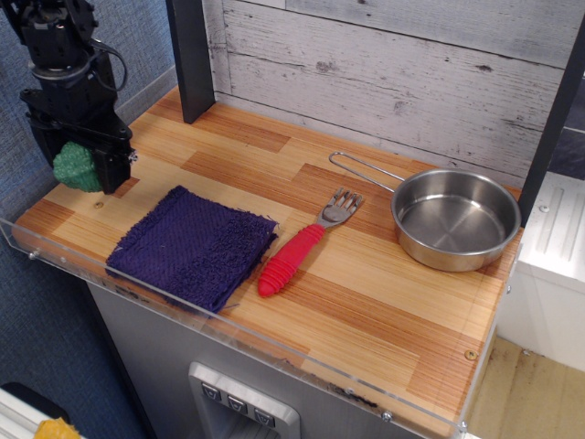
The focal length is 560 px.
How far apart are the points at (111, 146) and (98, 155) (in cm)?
1.2
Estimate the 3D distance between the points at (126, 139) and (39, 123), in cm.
8.1
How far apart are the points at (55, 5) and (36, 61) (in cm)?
4.0
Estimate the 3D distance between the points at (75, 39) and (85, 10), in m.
0.020
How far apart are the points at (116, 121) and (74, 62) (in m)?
0.054
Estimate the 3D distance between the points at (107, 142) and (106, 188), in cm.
4.7
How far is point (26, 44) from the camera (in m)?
0.377
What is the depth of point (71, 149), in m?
0.471
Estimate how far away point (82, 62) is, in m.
0.386
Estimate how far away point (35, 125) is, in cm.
43.2
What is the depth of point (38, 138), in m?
0.441
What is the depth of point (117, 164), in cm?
42.9
